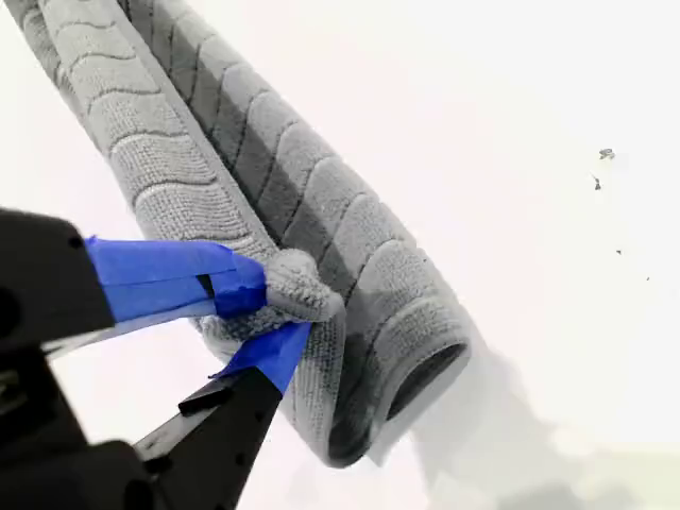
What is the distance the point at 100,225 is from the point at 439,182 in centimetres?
25.7

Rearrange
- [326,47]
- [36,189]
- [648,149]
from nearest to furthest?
[648,149] < [326,47] < [36,189]

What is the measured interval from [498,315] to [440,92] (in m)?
0.08

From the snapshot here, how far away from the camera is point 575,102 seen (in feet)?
0.45

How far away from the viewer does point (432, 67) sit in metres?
0.16

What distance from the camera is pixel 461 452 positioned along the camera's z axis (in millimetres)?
171

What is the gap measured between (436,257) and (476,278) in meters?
0.02

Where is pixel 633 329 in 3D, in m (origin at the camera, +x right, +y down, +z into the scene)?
(0.081, 0.021, 0.135)

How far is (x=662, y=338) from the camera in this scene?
13.1 cm

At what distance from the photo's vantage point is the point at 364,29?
17.8 centimetres

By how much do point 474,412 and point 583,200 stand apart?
79mm

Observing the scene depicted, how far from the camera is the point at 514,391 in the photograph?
0.16m

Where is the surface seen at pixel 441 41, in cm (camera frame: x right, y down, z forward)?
(3.2, -7.1, 16.0)

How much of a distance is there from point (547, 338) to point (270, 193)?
107 mm

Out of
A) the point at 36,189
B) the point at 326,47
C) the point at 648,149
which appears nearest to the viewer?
the point at 648,149

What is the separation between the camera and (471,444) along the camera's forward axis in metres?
0.17

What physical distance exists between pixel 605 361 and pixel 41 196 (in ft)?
1.31

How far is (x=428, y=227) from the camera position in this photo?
16.9 centimetres

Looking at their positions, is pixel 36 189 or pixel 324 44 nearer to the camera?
pixel 324 44

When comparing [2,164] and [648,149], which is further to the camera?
[2,164]

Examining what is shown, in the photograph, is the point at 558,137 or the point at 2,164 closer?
the point at 558,137

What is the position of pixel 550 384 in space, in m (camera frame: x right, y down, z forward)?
(0.065, 0.040, 0.150)

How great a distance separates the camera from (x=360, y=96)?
0.18 metres
